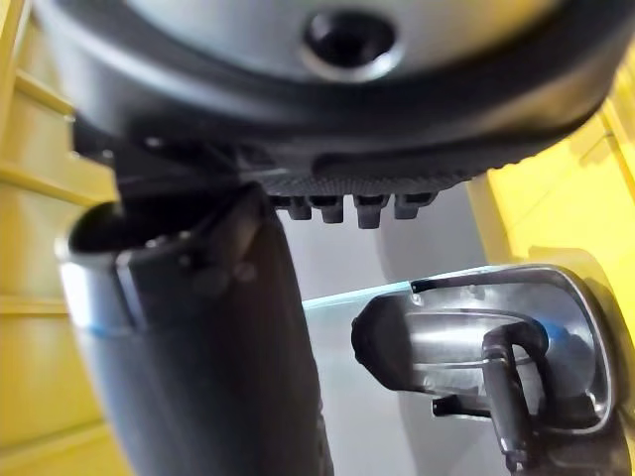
<question>If you stretched a string from point (566, 254) straight to point (350, 146), how long would it be, in cm? Digits only.</question>
<answer>24.7</answer>
<question>Are the camera and point (566, 254) separated by more than 50 cm? Yes or no?</question>
<answer>no</answer>
<question>In three-dimensional space, how far apart are point (559, 241) and point (347, 124), in cm? Digits only.</question>
<answer>25.3</answer>
<question>How far is point (155, 407) to point (248, 143), in cm? Digits only.</question>
<answer>6.1</answer>
<question>Tell me how far into the scene point (559, 241) sits, measured from the camera. In cm, please. Digits only.</question>
<answer>23.6</answer>
